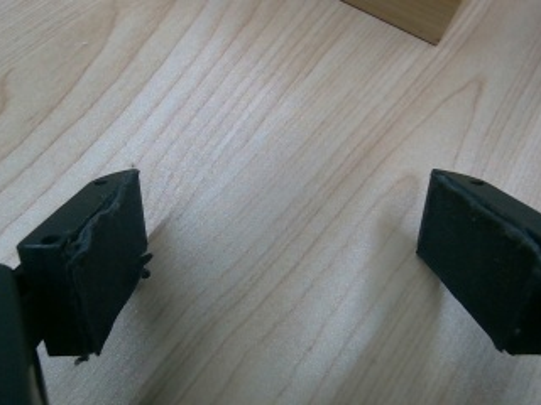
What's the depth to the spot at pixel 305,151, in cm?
11.5

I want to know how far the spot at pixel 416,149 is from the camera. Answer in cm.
11.7

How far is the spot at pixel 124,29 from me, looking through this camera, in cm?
13.4

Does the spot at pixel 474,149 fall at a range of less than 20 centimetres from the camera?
yes

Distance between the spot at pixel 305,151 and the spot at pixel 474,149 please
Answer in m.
0.053

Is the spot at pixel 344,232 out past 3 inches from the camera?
yes

